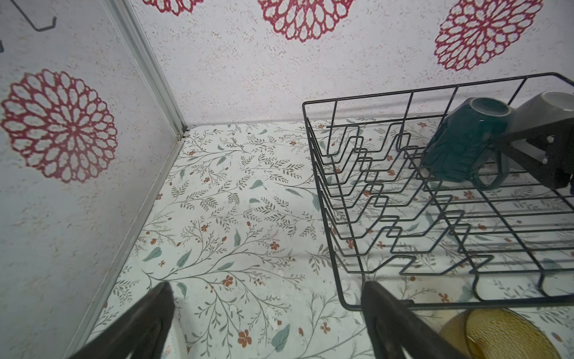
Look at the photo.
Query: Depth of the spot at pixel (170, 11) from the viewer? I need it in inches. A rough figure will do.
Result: 15 in
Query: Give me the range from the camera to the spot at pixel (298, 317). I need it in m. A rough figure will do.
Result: 0.28 m
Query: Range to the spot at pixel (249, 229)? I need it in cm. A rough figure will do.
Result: 36 cm
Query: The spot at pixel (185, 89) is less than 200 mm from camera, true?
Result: No
